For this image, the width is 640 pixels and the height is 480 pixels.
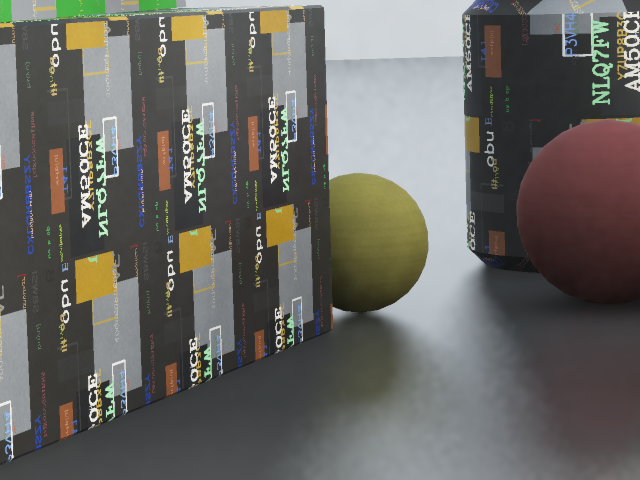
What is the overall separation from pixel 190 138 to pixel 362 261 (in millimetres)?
128

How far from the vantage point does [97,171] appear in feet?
1.903

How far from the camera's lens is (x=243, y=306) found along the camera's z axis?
2.177 ft

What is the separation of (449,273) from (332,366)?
0.665 feet

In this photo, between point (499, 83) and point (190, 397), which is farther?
point (499, 83)

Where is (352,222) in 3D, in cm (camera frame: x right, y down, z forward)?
(1.0, -0.5, 74.5)

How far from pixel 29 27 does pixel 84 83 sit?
2.9 centimetres

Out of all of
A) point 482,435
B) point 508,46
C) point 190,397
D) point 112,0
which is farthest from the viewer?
point 508,46

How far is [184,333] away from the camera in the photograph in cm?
62.8

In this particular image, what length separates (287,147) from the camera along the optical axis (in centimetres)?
69.2

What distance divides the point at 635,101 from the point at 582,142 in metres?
0.091

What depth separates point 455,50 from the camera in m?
3.072

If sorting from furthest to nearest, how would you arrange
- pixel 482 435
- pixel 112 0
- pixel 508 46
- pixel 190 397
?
pixel 508 46 > pixel 112 0 > pixel 190 397 > pixel 482 435

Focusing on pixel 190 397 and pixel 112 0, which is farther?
pixel 112 0

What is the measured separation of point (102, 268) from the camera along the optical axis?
1.914 feet

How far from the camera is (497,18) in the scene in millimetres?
847

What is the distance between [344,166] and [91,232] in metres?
0.780

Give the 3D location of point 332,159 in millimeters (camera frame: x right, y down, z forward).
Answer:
(7, -46, 1408)

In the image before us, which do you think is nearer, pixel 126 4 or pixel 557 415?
pixel 557 415

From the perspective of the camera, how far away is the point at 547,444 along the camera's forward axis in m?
0.545

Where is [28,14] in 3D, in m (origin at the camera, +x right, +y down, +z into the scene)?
(-0.067, -0.052, 0.576)

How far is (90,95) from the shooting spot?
57.6 cm

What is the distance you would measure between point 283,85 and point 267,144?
0.066 ft
